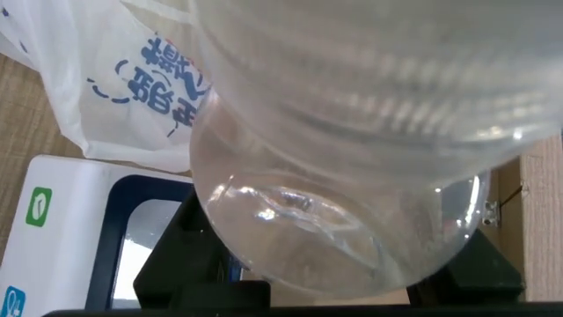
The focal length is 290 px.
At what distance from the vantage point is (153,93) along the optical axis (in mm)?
211

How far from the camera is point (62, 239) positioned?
0.133 meters

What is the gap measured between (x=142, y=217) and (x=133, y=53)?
0.116 m

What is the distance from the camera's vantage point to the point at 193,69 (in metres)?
0.241

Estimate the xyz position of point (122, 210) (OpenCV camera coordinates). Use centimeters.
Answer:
(-8.1, 2.7, 14.8)

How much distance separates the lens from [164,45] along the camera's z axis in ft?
0.715

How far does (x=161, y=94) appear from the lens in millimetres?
216

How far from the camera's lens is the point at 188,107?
237mm

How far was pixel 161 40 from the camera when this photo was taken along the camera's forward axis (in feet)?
0.710

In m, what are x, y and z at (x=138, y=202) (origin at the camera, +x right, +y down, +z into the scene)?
(-0.076, 0.024, 0.154)

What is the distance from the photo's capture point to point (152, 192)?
0.526ft

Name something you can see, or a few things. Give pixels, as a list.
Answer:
- scanner (53, 229)
- clear bottle (352, 176)
